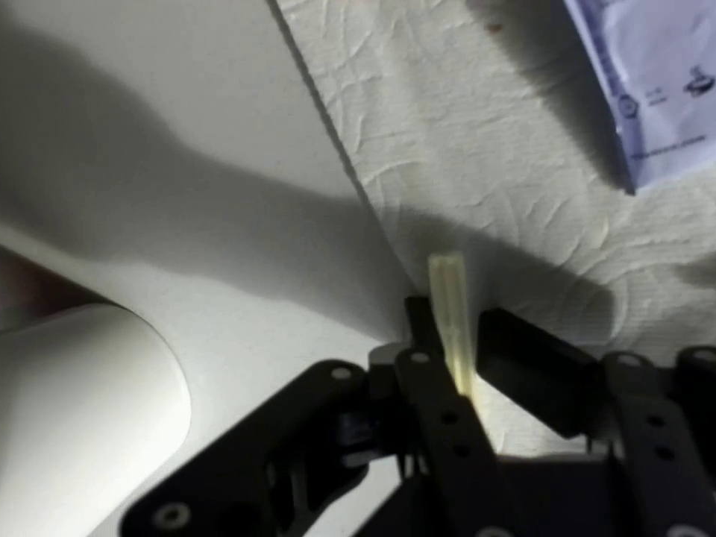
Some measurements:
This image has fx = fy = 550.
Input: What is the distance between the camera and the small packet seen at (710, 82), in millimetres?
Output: roughly 123 millimetres
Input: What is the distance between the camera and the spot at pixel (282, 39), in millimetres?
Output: roughly 170 millimetres
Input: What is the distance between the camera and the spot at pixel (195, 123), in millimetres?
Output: roughly 188 millimetres
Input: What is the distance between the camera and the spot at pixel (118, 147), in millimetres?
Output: roughly 203 millimetres
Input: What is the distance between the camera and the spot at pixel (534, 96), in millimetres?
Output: roughly 148 millimetres
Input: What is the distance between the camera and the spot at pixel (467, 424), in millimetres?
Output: roughly 96 millimetres
